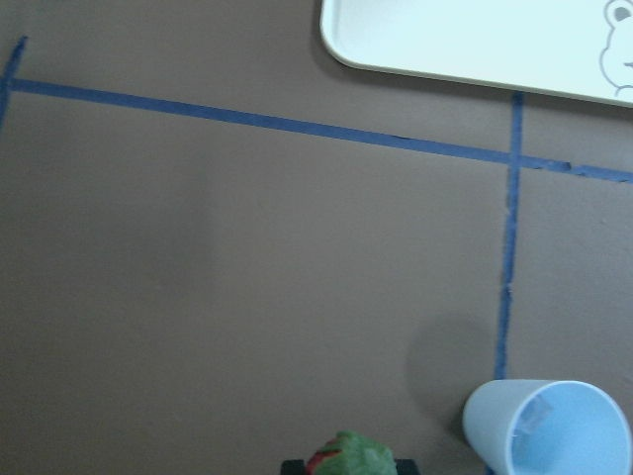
(1) Let me know how far beyond point column 611, row 444 point column 113, row 38 sits along the viewing direction.
[a] 0.152 m
[b] 0.042 m
[c] 0.080 m
Solution: c
(2) Can you tell how far point column 215, row 251 is from the camera?
[a] 0.725 m
[b] 0.341 m
Solution: b
(3) Find the depth of point column 547, row 218.
[a] 0.188 m
[b] 0.373 m
Solution: b
(4) How far into the scene is point column 163, row 83, counting from the camera?
[a] 0.173 m
[b] 0.357 m
Solution: b
(5) From the camera, how far is point column 571, row 177?
[a] 0.381 m
[b] 2.562 m
[c] 0.720 m
[d] 1.358 m
Solution: a
(6) Tell me the distance between the camera and point column 175, row 117.
[a] 0.987 m
[b] 0.591 m
[c] 0.212 m
[d] 0.354 m
Solution: d
